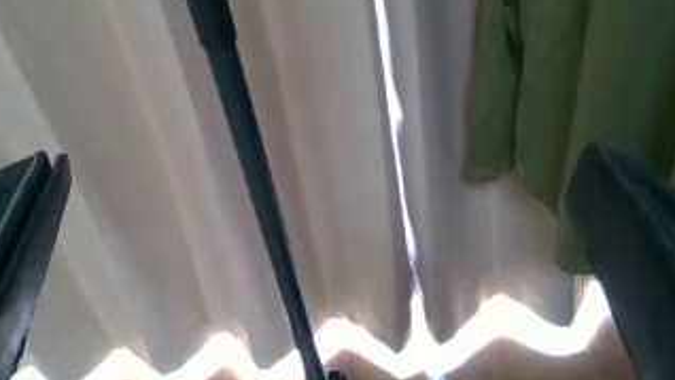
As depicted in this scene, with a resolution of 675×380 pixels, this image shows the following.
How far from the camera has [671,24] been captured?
1.671 feet

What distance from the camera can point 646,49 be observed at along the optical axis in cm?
52.9

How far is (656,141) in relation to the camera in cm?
57.9

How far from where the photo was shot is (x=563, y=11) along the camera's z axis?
56.4 cm
